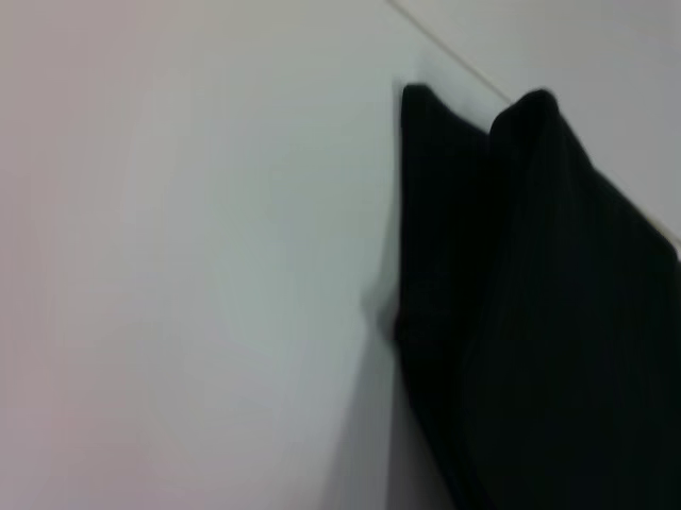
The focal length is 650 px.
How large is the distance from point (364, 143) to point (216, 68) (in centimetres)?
6.9

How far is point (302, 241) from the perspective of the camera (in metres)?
0.226

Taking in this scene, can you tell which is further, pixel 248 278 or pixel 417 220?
pixel 417 220

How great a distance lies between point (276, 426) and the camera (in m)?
0.194

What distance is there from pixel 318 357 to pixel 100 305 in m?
0.073

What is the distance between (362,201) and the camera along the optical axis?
253 millimetres

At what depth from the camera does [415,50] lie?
0.314 metres

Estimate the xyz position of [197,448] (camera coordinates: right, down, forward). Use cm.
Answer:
(-3.7, 5.1, 17.6)

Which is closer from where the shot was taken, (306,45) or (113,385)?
(113,385)

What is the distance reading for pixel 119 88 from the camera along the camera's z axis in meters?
0.198

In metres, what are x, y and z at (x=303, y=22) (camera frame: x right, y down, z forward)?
(-0.012, -0.097, 0.266)

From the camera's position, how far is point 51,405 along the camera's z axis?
156 mm

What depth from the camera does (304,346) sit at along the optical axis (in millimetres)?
211

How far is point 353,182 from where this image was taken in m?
0.254

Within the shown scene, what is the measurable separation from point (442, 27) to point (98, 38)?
19.5 centimetres

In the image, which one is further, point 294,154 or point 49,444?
point 294,154

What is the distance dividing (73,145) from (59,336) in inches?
2.17

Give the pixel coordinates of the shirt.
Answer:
(532, 319)
